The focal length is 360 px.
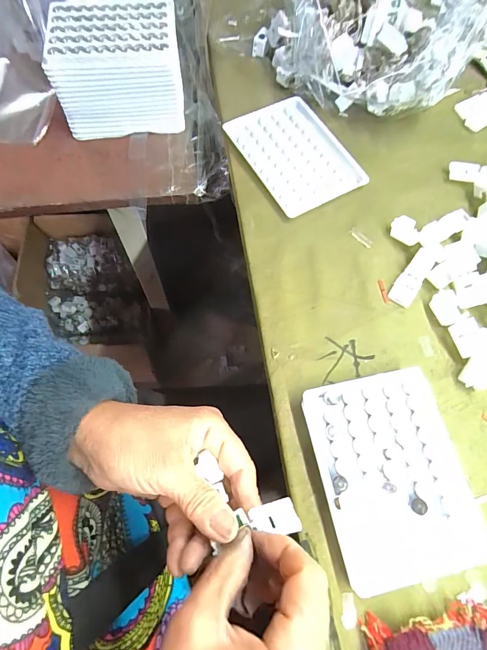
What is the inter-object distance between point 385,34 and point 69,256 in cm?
79.1

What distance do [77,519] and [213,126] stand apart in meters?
0.42

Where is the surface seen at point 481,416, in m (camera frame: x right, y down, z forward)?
(0.184, 0.071, 0.281)

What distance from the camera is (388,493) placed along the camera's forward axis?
244mm

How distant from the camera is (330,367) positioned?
29.0cm

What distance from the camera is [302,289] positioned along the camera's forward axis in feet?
1.03

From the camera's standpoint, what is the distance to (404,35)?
35.7 cm

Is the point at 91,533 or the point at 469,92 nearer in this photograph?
the point at 91,533

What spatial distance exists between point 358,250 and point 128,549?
1.110ft

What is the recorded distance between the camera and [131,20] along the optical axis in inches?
13.85

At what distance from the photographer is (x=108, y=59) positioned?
1.139ft

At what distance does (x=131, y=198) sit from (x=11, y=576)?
1.088ft

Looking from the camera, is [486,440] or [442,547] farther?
[486,440]

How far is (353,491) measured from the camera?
24.2 centimetres

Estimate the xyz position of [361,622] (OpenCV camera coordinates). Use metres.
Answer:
(0.074, 0.187, 0.227)

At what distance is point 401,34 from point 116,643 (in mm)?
587

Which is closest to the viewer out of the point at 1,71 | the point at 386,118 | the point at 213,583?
the point at 213,583

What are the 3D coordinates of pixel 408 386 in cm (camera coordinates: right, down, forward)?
(12.4, 4.6, 27.1)

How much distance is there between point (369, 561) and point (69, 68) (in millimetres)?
482

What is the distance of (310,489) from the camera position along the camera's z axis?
25.9 centimetres

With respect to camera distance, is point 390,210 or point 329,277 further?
point 390,210

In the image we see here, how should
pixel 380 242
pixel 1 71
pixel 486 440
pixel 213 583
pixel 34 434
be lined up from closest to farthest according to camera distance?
1. pixel 213 583
2. pixel 34 434
3. pixel 486 440
4. pixel 380 242
5. pixel 1 71

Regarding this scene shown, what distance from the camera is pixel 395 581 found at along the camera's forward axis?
22.7cm
